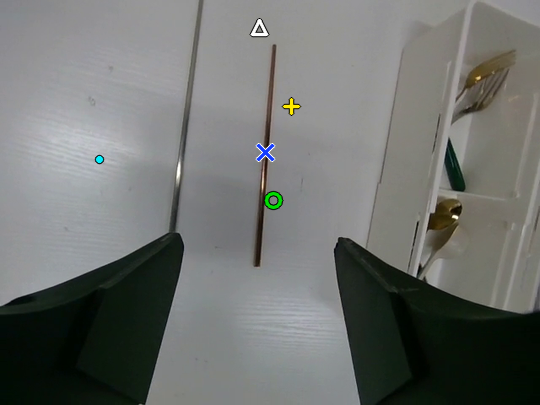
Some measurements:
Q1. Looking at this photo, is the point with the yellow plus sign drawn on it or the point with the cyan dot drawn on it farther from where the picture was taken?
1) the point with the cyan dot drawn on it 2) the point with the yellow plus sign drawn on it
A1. 2)

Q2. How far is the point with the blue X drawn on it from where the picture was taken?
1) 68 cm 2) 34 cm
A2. 2)

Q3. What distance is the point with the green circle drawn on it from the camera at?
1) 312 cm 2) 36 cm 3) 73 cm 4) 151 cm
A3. 2)

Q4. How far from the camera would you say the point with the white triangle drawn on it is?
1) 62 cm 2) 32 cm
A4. 2)

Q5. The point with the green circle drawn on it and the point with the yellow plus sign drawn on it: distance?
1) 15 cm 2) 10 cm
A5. 2)

